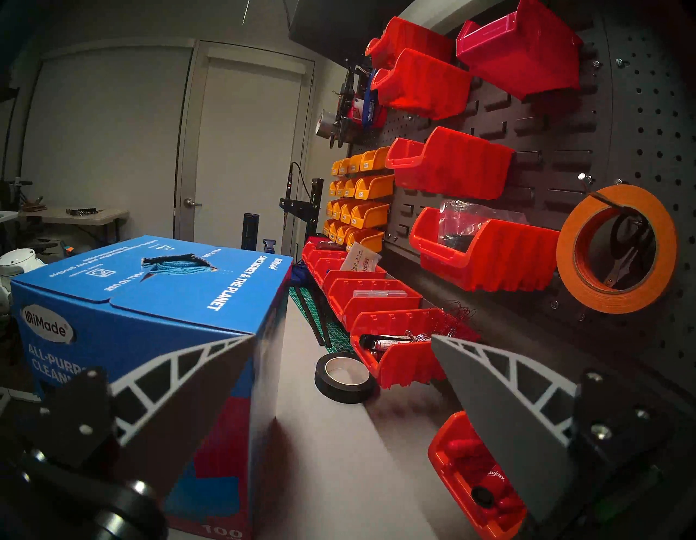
Along the camera's viewing axis, the point at [310, 409] is 39 cm out.
Along the camera's viewing axis, the point at [136, 89] is 188 cm out.
Along the camera's viewing axis, the point at [344, 189] is 83 cm out.
Along the camera's viewing axis, the point at [565, 219] is 28 cm out.
